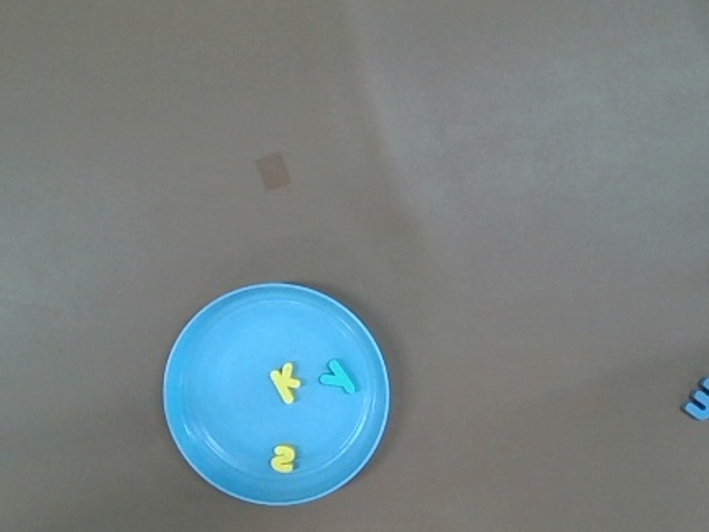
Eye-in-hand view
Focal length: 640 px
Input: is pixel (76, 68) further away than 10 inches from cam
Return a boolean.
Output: true
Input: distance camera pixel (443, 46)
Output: The depth is 22.1 inches.
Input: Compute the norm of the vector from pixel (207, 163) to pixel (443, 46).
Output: Around 9.0 inches, point to point.
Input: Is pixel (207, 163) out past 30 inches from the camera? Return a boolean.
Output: false
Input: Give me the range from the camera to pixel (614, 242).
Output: 22.2 inches or so.
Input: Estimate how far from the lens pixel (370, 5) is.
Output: Around 22.1 inches.
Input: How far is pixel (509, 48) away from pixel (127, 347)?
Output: Around 16.9 inches.
